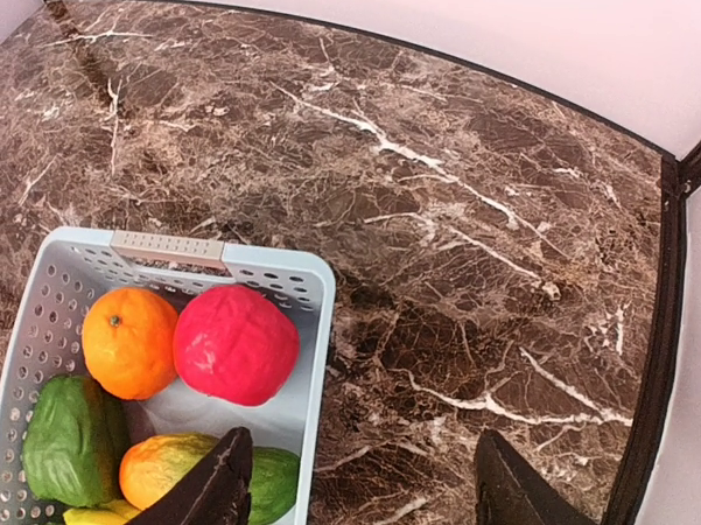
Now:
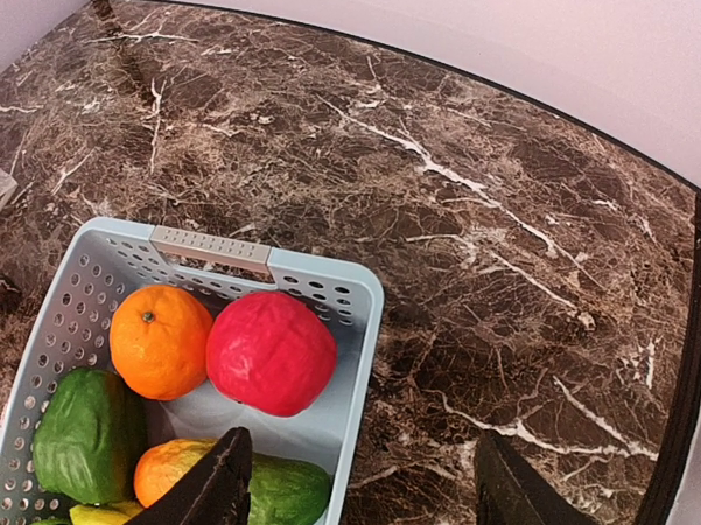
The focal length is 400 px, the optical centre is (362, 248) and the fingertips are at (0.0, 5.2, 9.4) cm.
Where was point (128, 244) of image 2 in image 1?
[92, 250]
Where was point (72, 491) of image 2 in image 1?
[63, 496]
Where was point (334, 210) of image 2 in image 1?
[291, 197]
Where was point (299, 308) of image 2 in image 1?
[257, 300]
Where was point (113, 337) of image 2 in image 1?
[85, 343]
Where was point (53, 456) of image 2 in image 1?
[41, 464]
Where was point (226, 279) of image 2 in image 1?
[187, 276]
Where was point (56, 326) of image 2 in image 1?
[32, 337]
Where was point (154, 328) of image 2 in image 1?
[122, 332]
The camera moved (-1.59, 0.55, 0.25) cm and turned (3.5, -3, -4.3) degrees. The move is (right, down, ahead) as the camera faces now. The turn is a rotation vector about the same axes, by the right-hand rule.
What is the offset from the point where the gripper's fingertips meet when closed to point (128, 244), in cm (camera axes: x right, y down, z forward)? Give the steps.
Same point in image 1: (92, 250)
Lens distortion: too large to triangulate
Depth by eye ≈ 23.1 cm
Right of the camera ≈ -15.3 cm
Down from the camera ≈ -0.2 cm
Offset = (right, down, depth) − fingertips = (-15.3, -0.2, 23.1) − (0.0, 5.2, 9.4) = (-15.3, -5.4, 13.7) cm
Would the fingertips close on that exact spot? no
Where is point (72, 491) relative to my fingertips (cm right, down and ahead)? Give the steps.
Same point in image 1: (63, 496)
Lens distortion: too large to triangulate
Depth by eye ≈ 16.1 cm
Right of the camera ≈ -17.0 cm
Down from the camera ≈ 14.3 cm
Offset = (right, down, depth) − fingertips = (-17.0, 14.3, 16.1) − (0.0, 5.2, 9.4) = (-17.0, 9.1, 6.7) cm
Would the fingertips close on that exact spot? no
